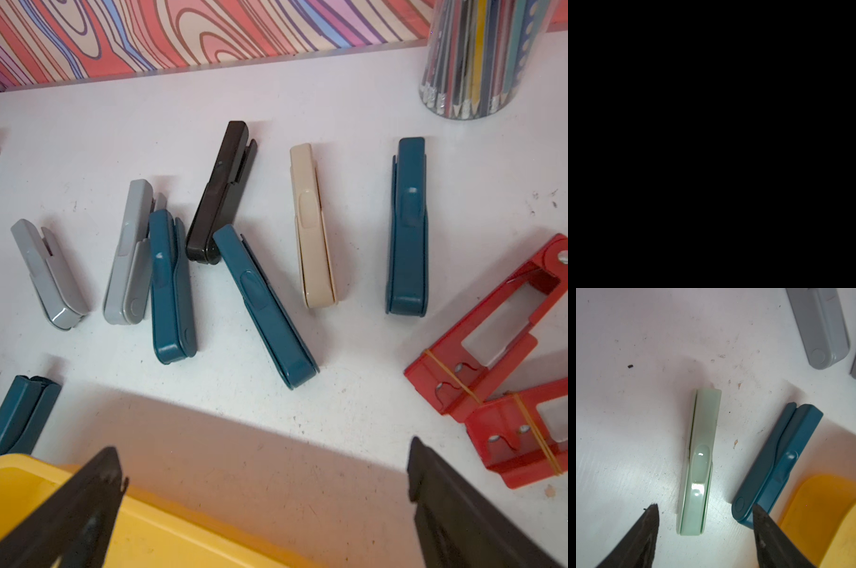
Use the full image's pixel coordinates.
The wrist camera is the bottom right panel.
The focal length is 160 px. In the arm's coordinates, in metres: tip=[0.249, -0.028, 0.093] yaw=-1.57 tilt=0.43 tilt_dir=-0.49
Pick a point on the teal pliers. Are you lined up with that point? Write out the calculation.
Teal pliers: at (777, 462)
Spot straight below the gripper: (690, 475)
Gap right in the picture ≈ 0.090 m
Gap up in the picture ≈ 0.008 m
Picture right, in the arm's axes = (cos(yaw), sin(yaw)) = (cos(-1.57), sin(-1.57)) = (0.001, -1.000)
Picture up, in the arm's axes = (-sin(yaw), cos(yaw)) = (1.000, 0.001)
Move = gap right · picture right + gap up · picture up = 0.090 · (0.001, -1.000) + 0.008 · (1.000, 0.001) = (0.008, -0.090) m
New position = tip + move = (0.249, -0.028) + (0.008, -0.090) = (0.257, -0.118) m
Distance to move = √(0.008² + (-0.090)²) = 0.090 m
Lined up (within 0.02 m)? 0.090 ≥ 0.02, so no
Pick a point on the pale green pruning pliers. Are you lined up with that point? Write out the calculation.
Pale green pruning pliers: at (700, 462)
Spot straight below the gripper: (690, 475)
Gap right in the picture ≈ 0.011 m
Gap up in the picture ≈ 0.011 m
Picture right, in the arm's axes = (cos(yaw), sin(yaw)) = (cos(-1.57), sin(-1.57)) = (0.001, -1.000)
Picture up, in the arm's axes = (-sin(yaw), cos(yaw)) = (1.000, 0.001)
Move = gap right · picture right + gap up · picture up = 0.011 · (0.001, -1.000) + 0.011 · (1.000, 0.001) = (0.011, -0.011) m
New position = tip + move = (0.249, -0.028) + (0.011, -0.011) = (0.260, -0.039) m
Distance to move = √(0.011² + (-0.011)²) = 0.016 m
Lined up (within 0.02 m)? 0.016 < 0.02, so yes
